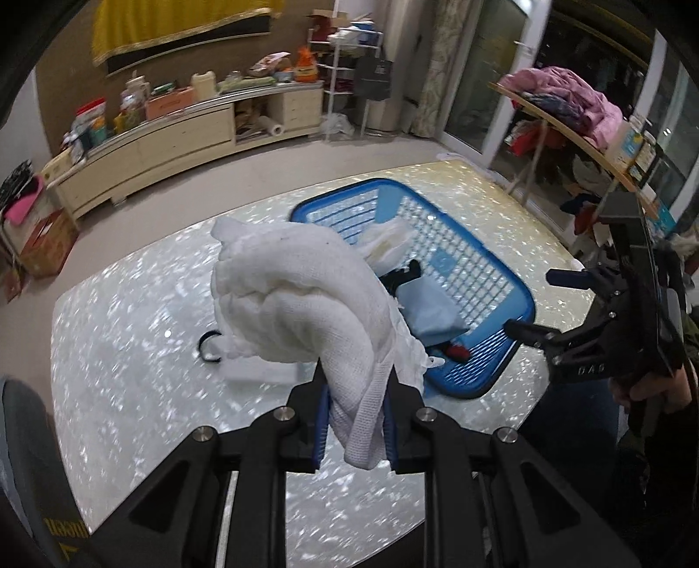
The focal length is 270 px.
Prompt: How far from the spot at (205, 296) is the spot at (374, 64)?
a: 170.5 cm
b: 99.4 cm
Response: a

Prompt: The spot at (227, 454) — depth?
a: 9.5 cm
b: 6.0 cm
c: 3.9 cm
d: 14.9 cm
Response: b

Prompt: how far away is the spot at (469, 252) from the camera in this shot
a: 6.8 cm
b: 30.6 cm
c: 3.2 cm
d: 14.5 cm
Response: b

